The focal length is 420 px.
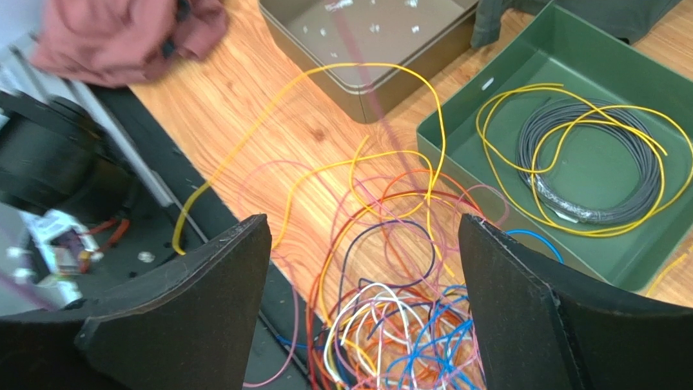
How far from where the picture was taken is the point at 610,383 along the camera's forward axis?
0.194ft

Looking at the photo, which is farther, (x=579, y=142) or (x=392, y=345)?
(x=579, y=142)

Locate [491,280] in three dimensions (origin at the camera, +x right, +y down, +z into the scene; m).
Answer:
(0.039, 0.023, 0.112)

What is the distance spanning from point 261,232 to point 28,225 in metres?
0.43

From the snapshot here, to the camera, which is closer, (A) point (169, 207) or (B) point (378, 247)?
(B) point (378, 247)

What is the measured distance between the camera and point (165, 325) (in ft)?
0.25

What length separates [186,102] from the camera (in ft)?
1.57

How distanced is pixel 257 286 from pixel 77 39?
1.663 ft

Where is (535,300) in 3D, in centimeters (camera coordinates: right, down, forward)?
(3.8, 2.1, 8.2)

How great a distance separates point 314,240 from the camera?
388 mm

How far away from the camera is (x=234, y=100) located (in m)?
0.47

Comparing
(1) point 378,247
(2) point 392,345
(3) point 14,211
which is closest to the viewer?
(2) point 392,345

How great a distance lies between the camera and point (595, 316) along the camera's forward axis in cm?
6.0

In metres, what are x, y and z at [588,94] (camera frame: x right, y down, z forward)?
(0.236, -0.098, 0.390)

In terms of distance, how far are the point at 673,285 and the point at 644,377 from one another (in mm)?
347

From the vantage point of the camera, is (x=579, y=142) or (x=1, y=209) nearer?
(x=579, y=142)

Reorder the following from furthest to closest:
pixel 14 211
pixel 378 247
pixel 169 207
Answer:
pixel 14 211
pixel 169 207
pixel 378 247

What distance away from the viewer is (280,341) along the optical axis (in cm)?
36.3

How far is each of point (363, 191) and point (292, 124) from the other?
4.38 inches

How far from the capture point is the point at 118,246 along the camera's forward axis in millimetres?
409

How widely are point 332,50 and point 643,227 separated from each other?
0.35 m

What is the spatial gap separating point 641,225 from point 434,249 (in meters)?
0.17

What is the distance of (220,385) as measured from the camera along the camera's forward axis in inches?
4.15
